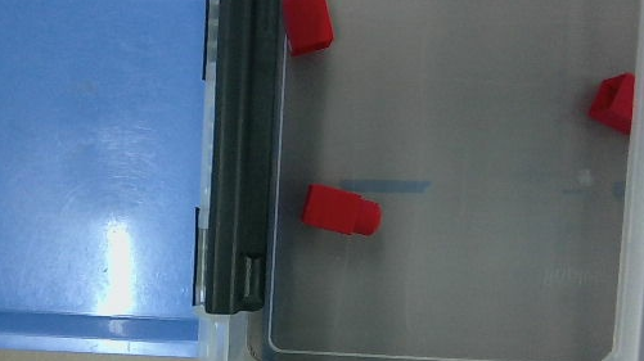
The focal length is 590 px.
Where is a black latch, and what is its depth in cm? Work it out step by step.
Location: (239, 134)
Endpoints: (213, 139), (275, 142)
Apparent size = √((275 − 213)² + (142 − 139)²) = 62 px
True size ≈ 3.3 cm
Distance = focal length × true size ÷ apparent size = 590 × 3.3 ÷ 62 = 31.4 cm
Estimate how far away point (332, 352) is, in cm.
49.1
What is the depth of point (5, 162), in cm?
48.3
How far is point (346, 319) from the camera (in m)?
0.489
